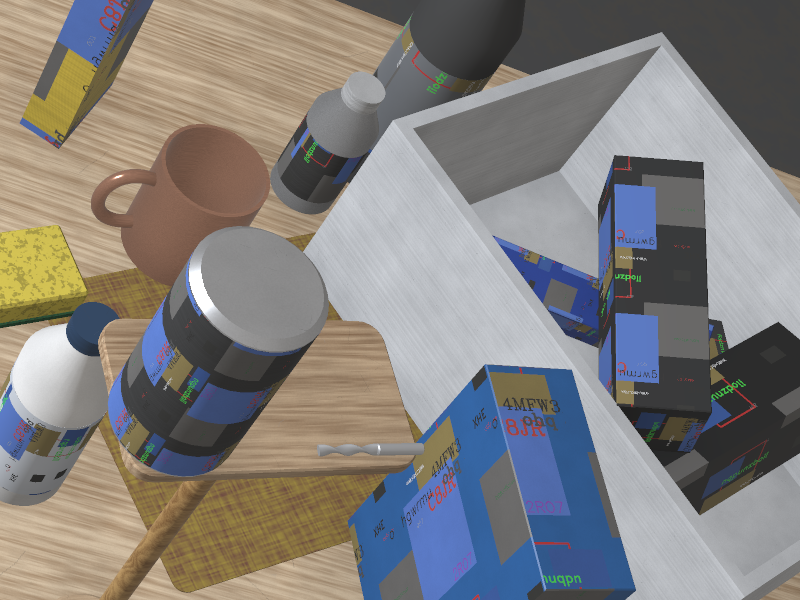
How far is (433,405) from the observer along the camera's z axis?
1.352 m

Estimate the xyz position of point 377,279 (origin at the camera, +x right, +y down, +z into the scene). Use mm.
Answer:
(-16, -15, 1355)

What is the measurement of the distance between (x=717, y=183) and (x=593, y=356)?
0.553ft

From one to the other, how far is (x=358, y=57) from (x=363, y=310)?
287mm

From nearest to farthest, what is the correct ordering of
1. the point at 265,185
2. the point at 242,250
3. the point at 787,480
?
the point at 242,250, the point at 265,185, the point at 787,480

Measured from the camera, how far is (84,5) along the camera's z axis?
127.0cm

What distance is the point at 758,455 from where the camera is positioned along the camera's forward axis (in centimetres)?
136.0

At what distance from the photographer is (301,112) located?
1504mm

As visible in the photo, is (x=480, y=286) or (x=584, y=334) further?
(x=584, y=334)

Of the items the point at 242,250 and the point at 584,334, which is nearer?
the point at 242,250

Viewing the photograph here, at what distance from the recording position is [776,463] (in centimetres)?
139.8

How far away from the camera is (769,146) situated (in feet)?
9.142

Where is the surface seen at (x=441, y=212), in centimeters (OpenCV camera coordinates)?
(2.9, -6.0, 128.3)

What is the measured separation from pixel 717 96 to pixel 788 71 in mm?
182

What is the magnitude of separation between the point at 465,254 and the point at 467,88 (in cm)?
16.9

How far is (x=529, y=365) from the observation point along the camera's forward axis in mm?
1266

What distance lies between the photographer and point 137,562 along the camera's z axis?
1.066m

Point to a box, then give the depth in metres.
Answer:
(497, 502), 1.120 metres
